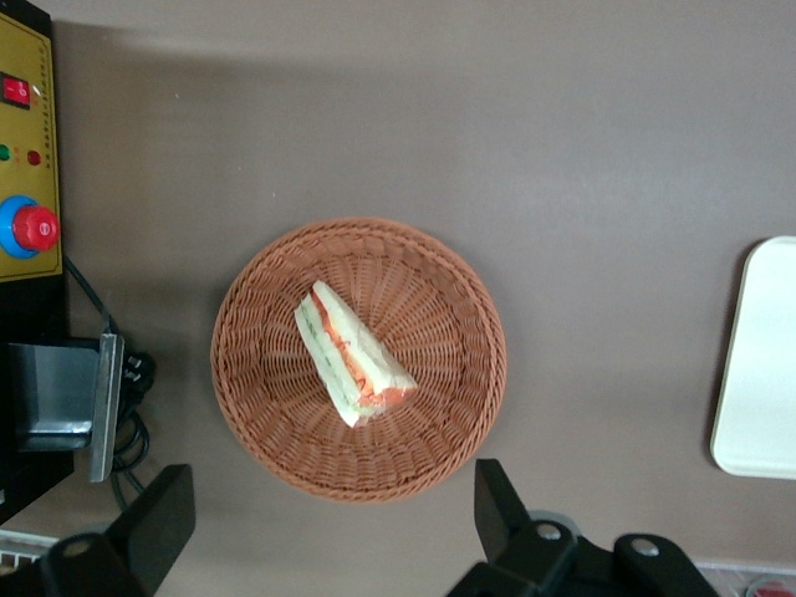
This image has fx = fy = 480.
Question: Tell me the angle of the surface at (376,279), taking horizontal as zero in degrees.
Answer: 3°.

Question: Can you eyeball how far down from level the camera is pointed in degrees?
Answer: 82°.

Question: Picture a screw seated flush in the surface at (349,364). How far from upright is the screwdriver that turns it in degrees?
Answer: 42°.

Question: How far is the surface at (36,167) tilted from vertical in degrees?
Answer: 2°.

